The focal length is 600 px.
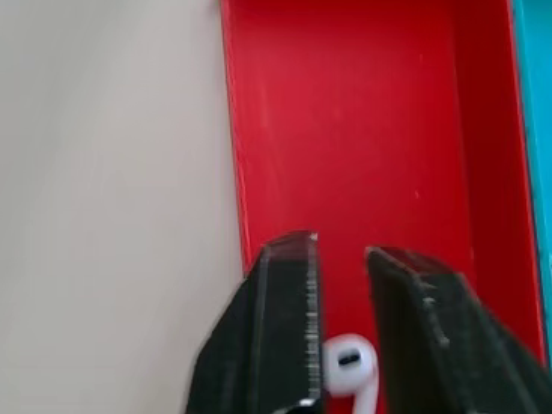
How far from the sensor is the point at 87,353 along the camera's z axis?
0.516 feet

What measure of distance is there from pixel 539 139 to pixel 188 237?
10.7cm

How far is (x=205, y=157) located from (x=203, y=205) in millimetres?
14

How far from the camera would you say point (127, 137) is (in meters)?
0.165

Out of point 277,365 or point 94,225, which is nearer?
point 277,365

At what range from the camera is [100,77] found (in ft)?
0.545

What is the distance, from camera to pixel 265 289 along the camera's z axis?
7.6 centimetres

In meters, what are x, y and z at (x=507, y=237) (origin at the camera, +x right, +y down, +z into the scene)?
(0.062, 0.008, 0.157)

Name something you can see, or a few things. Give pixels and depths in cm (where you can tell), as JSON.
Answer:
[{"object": "earbud", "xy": [352, 372]}, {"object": "red tray", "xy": [355, 89], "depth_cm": 17.2}]

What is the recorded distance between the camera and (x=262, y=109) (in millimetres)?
167

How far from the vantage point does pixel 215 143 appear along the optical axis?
0.169 m

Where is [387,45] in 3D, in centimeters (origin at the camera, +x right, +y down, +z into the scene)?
(3.3, -4.7, 17.5)

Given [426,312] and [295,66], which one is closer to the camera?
[426,312]

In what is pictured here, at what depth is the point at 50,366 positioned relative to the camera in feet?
0.511

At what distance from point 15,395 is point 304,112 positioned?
108mm

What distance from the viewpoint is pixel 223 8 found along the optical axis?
0.553 feet

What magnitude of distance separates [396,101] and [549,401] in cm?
12.3
